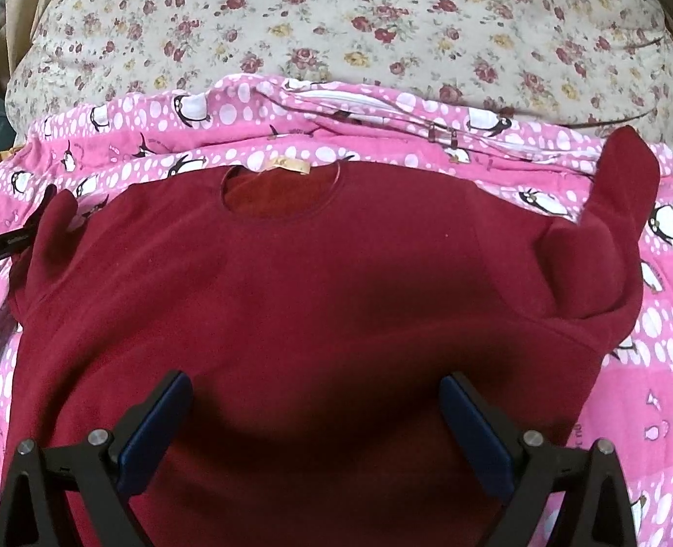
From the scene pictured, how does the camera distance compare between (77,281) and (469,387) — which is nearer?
(469,387)

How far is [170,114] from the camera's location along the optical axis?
0.914 feet

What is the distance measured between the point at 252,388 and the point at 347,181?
0.173 metres

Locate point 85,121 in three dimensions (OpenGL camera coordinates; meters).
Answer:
(-0.383, 0.246, -0.296)

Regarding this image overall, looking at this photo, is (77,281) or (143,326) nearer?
(143,326)

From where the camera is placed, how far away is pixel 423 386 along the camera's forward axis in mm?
117

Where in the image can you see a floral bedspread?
(375, 27)

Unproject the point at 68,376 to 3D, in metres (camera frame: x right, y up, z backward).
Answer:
(-0.156, -0.059, -0.114)

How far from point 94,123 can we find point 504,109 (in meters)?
0.539

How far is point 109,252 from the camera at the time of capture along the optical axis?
18.7 cm

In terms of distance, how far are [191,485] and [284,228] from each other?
0.163 metres

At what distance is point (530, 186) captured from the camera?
0.817ft

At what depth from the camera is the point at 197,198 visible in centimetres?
22.8

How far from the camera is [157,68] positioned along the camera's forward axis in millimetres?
287

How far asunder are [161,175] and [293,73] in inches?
7.60

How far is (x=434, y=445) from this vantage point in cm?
10.3

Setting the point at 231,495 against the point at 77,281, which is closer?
the point at 231,495

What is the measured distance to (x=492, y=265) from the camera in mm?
166

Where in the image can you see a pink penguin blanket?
(668, 295)
